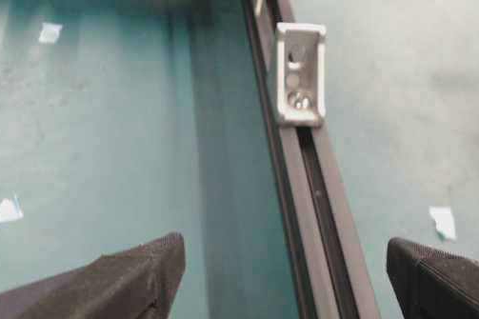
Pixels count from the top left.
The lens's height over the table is 17.7 cm.
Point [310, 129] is 3.2 cm above the table.
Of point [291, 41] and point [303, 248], point [303, 248] is lower.
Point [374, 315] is 3.3 cm above the table.
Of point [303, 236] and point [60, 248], point [60, 248] is lower.
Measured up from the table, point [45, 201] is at 0.0 cm.
